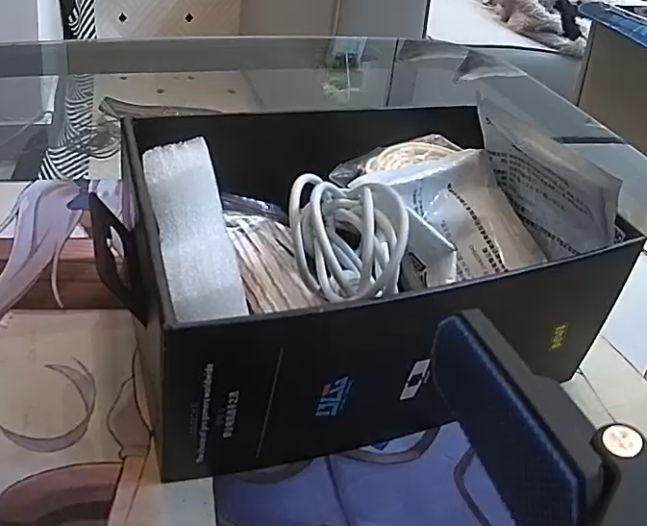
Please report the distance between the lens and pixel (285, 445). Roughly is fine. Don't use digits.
One hundred eighty-seven millimetres.
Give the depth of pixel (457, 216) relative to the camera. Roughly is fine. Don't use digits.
Two hundred twenty-five millimetres.
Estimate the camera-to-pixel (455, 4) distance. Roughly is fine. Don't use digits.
One thousand two hundred sixty-eight millimetres.
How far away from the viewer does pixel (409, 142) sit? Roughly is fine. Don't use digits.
Two hundred fifty-four millimetres.
